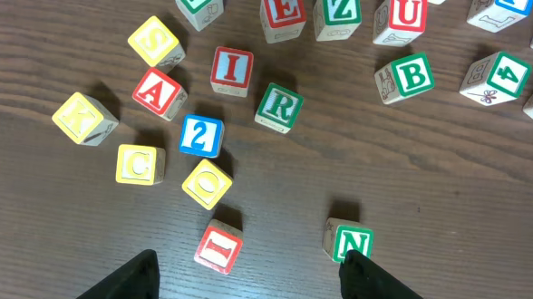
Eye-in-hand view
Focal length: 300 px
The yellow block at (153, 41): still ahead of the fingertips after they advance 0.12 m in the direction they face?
Yes
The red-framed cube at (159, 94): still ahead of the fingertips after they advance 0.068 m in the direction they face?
Yes
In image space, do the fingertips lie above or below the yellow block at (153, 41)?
Below
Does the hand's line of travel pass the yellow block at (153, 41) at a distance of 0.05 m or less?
No
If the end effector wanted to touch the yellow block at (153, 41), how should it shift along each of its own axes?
Left: 0.073 m / up: 0.057 m / forward: 0.176 m
